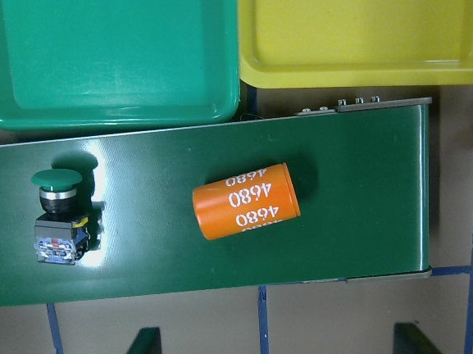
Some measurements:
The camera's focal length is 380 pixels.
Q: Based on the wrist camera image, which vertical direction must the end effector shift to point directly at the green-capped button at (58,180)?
Up.
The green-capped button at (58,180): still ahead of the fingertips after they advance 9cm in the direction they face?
Yes.
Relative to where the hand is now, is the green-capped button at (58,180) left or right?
Left.
